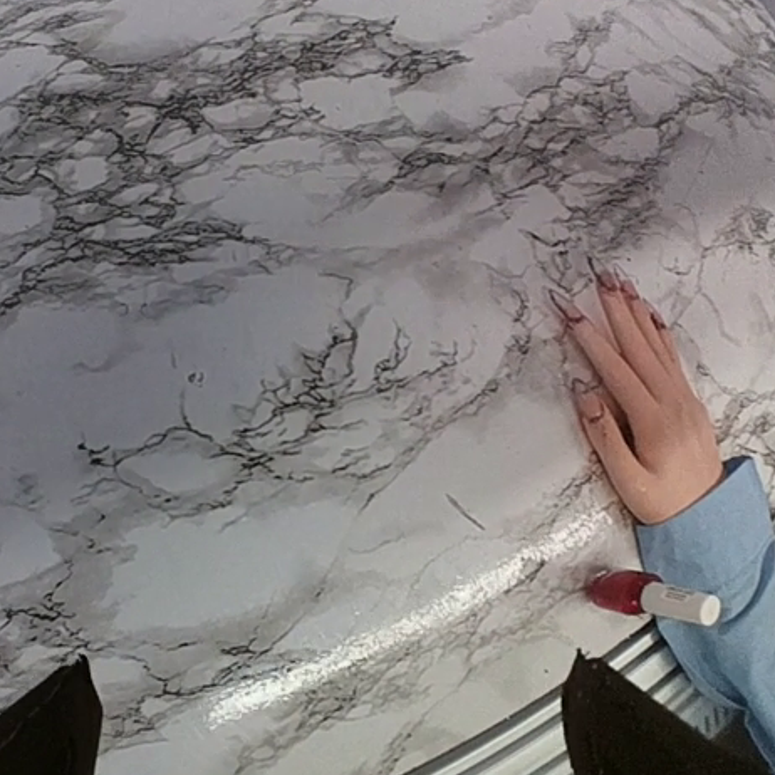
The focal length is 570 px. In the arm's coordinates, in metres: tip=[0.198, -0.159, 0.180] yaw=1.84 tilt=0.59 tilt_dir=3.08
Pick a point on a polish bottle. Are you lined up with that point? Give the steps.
Polish bottle: at (626, 592)
Going straight down, the gripper lands at: (255, 565)
Error right in the image ~ 0.187 m
Error up in the image ~ -0.026 m
Image right, in the arm's axes = (cos(yaw), sin(yaw)) = (cos(1.84), sin(1.84)) = (-0.266, 0.964)
Image up, in the arm's axes = (-sin(yaw), cos(yaw)) = (-0.964, -0.266)
Move = error right * image right + error up * image up = 0.187 * (-0.266, 0.964) + (-0.026) * (-0.964, -0.266) = (-0.025, 0.187) m
Goal = tip + move = (0.198, -0.159) + (-0.025, 0.187) = (0.173, 0.028) m
Length of the move = sqrt((-0.025)**2 + 0.187**2) = 0.189 m
Lined up (within 0.02 m)? 0.189 >= 0.02, so no
